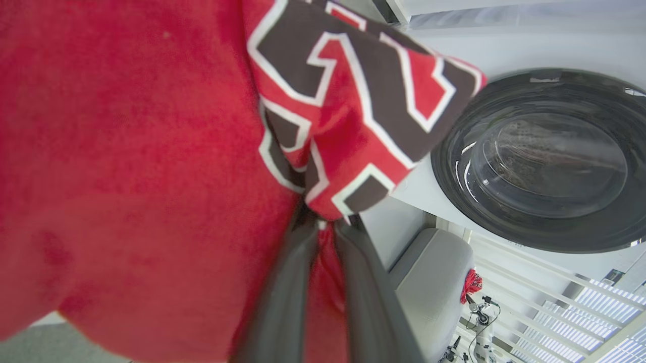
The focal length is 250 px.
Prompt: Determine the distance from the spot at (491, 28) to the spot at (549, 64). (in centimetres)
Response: ~12cm.

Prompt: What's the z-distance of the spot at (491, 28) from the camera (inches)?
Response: ~18in.

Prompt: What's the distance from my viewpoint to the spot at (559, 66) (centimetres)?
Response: ~40cm.

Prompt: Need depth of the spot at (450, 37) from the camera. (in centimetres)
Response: ~50cm.

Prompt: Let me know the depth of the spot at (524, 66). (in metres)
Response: ~0.43m.

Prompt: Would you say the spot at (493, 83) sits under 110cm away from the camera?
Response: Yes.

